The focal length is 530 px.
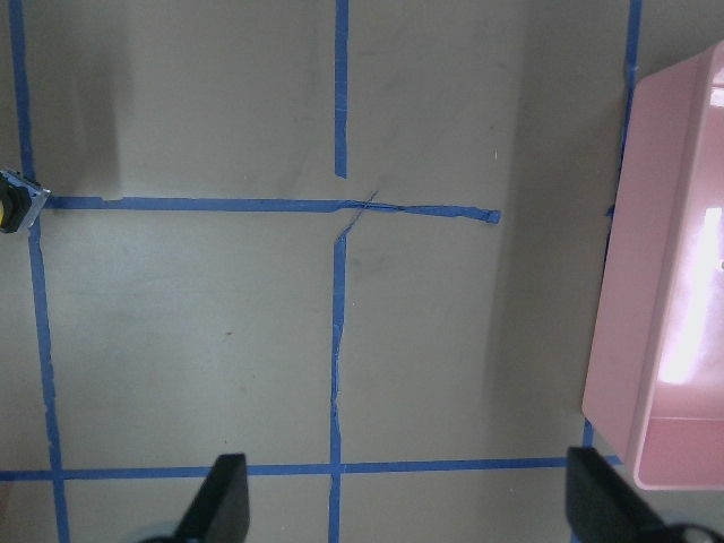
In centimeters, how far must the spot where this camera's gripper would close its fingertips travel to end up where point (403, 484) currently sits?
35.0

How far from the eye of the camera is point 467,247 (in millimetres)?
444

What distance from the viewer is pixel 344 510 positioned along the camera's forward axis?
0.48m

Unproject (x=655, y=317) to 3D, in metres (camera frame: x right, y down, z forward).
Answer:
(0.209, 0.031, 0.375)

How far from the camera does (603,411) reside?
438 mm

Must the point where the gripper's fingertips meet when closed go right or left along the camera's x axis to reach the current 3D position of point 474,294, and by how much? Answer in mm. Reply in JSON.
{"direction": "right", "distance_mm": 83}

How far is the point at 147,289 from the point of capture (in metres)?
0.43

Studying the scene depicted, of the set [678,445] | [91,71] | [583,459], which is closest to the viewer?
[583,459]

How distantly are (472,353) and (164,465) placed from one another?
0.29 m

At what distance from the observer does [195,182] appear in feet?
1.37

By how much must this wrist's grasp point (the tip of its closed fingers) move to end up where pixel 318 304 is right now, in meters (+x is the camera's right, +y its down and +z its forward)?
(-0.050, -0.031, 0.283)

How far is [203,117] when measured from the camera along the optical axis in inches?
16.03

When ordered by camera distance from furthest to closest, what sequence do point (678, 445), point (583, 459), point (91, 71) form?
point (678, 445), point (91, 71), point (583, 459)

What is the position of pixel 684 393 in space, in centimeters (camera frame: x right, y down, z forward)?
(29.9, 11.1, 48.6)

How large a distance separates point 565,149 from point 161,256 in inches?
13.47

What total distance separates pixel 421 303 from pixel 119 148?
0.893 feet

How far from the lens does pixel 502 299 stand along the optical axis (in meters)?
0.46

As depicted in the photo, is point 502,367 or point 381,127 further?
point 502,367

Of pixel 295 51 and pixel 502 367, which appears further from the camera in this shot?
pixel 502 367

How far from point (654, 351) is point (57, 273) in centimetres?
45.9

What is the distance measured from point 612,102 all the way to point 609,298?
16.2cm

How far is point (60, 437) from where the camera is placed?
0.45m

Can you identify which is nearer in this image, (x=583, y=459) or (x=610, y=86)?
(x=583, y=459)

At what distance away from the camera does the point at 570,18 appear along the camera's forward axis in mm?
414

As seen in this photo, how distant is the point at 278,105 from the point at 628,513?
371mm

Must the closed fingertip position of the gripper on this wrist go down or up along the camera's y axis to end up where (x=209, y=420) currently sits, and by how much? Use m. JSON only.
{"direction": "down", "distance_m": 0.070}

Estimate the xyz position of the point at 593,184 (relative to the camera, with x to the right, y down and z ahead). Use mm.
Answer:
(194, -75, 442)
